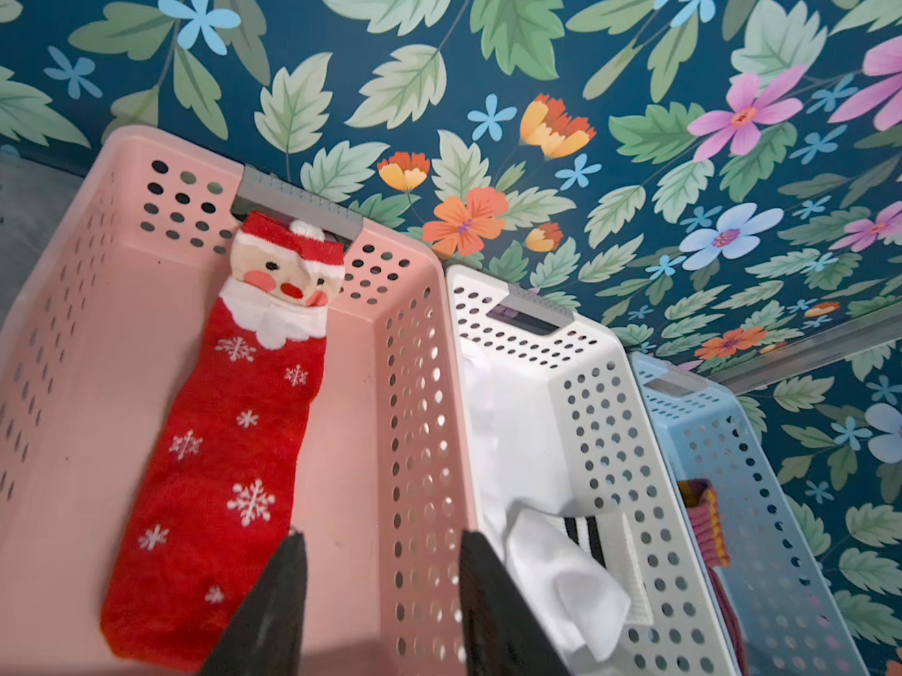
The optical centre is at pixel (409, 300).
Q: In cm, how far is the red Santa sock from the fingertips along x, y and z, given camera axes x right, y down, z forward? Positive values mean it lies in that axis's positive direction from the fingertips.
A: [-9.3, 5.1, 12.8]
